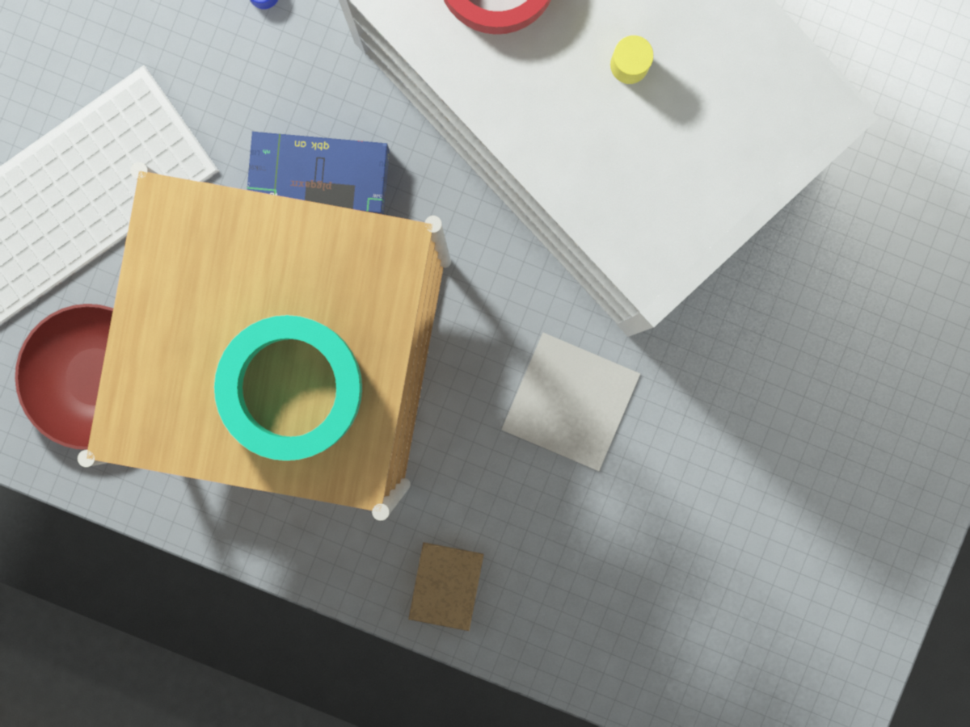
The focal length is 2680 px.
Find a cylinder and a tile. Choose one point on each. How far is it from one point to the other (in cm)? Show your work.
Cylinder: at (631, 59), depth ≈ 222.5 cm
Tile: at (571, 401), depth ≈ 269.9 cm
Offset across the image ≈ 29.4 cm
Depth offset = 269.9 - 222.5 = 47.4 cm
Straight-line distance = sqrt(offset across the image^2 + depth offset^2) = sqrt(29.4^2 + 47.4^2) = 55.8 cm
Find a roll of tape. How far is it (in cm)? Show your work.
Location: (236, 371)
Edge pixels: (214, 387), (361, 387)
Apparent size = 361 - 214 = 147 px
Real size ≈ 11.2 cm
Distance = focal length * real size / apparent size = 2680 * 11.2 / 147 = 204.2 cm
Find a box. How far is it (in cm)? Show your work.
Location: (320, 170)
Edge pixels: (249, 166), (386, 179)
Apparent size = sqrt((386 - 249)^2 + (179 - 166)^2) = 138 px
Real size ≈ 13.5 cm
Distance = focal length * real size / apparent size = 2680 * 13.5 / 138 = 262.2 cm
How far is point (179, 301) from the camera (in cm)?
209.4
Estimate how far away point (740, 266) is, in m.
2.705
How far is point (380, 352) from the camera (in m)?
2.094
